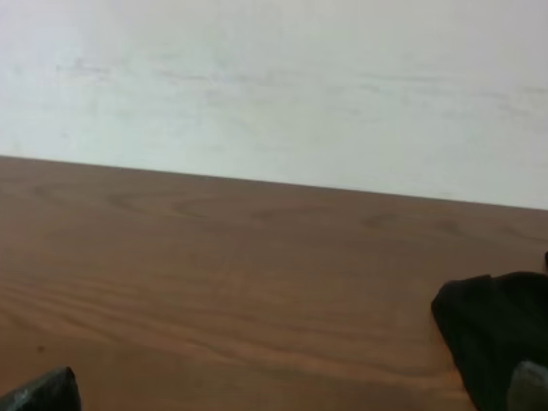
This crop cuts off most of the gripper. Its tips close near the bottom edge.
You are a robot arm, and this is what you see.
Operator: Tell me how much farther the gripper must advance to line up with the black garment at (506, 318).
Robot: The black garment at (506, 318) is 22.8 cm ahead.
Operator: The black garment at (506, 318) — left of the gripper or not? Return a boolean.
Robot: false
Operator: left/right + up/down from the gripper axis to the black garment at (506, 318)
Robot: Go 17.7 cm to the right and 13.5 cm down.
